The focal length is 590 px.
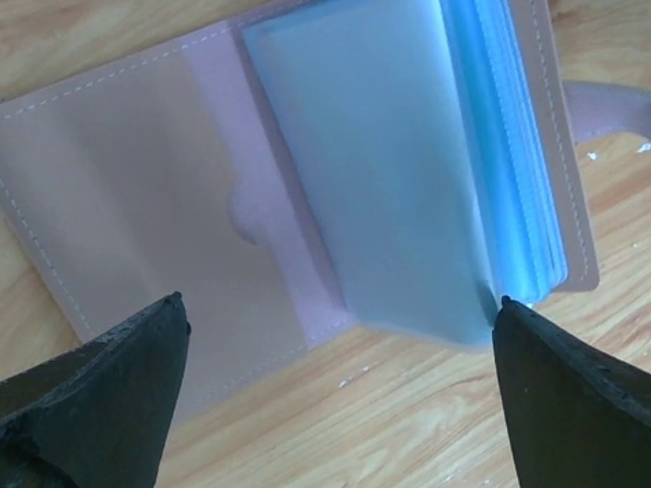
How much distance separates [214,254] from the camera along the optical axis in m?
0.183

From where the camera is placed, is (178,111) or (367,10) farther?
(178,111)

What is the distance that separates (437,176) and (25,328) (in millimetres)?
123

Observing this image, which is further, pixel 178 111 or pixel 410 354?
pixel 410 354

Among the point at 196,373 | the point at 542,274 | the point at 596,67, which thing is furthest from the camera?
the point at 596,67

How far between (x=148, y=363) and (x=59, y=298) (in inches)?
2.59

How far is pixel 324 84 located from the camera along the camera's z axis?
0.511ft

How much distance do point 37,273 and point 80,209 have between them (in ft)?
0.071

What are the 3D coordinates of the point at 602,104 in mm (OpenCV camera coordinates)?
(71, -36, 148)

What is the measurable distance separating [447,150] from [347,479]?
0.449 feet

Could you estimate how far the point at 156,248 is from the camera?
177mm

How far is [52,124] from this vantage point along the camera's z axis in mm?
160

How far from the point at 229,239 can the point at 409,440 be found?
0.353 ft

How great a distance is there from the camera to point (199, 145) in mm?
174

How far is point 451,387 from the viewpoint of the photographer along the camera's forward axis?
0.745 ft

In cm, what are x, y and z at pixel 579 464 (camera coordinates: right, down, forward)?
(4.1, 3.6, 9.5)

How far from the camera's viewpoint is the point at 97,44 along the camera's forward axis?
15.8 cm

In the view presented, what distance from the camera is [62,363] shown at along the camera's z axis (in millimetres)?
100

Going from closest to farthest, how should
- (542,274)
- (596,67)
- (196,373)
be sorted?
(542,274) → (196,373) → (596,67)

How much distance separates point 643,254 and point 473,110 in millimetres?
143

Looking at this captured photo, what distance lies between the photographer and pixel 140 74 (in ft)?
0.537

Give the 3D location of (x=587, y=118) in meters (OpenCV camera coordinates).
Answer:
(0.068, -0.033, 0.152)

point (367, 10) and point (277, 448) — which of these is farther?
point (277, 448)
